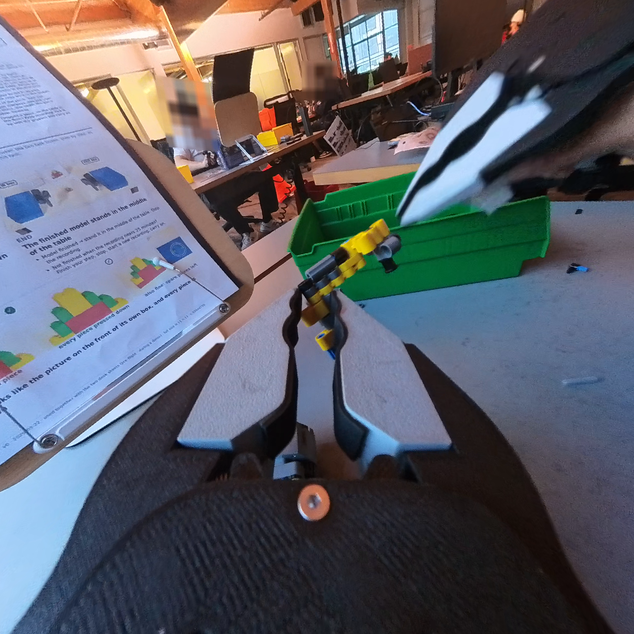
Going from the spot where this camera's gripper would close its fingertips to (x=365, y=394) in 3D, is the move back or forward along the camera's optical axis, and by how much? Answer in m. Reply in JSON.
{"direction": "back", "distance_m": 0.076}

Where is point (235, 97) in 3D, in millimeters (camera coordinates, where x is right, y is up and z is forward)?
(-481, 1305, 1579)

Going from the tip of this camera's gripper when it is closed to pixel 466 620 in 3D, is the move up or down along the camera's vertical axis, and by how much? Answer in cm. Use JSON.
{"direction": "down", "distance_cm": 5.8}

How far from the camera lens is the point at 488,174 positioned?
171mm

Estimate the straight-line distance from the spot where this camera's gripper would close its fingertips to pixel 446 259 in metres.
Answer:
0.239

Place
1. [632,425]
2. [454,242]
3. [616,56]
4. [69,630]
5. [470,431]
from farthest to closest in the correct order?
[454,242] > [632,425] > [616,56] > [470,431] > [69,630]

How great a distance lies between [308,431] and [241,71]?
2016 millimetres

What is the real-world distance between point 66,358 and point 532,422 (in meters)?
0.408

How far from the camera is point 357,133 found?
3.104 meters

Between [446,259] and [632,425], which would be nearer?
[632,425]

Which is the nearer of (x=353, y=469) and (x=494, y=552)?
(x=494, y=552)

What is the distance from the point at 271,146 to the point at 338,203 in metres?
2.106

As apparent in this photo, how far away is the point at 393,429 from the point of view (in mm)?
67

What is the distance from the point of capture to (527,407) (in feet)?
0.711

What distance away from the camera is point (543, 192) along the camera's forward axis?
368mm

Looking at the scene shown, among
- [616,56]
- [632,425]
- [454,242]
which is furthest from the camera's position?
[454,242]

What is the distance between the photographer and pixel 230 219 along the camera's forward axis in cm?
236.0

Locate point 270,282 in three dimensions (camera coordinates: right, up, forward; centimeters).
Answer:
(-8.8, 6.4, 50.0)

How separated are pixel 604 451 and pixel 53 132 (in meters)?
0.557

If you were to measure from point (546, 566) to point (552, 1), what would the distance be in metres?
0.270

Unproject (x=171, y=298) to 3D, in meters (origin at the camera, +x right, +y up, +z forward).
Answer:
(-0.167, 0.021, 0.306)

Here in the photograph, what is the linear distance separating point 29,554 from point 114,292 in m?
0.240

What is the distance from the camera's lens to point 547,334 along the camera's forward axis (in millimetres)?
263

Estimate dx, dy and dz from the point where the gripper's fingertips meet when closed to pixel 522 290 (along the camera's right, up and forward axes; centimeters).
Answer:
(24.5, 1.6, 16.3)

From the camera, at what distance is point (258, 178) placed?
187.7cm

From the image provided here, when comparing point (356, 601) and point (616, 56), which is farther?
point (616, 56)

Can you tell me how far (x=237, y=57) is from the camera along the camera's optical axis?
56.61 inches
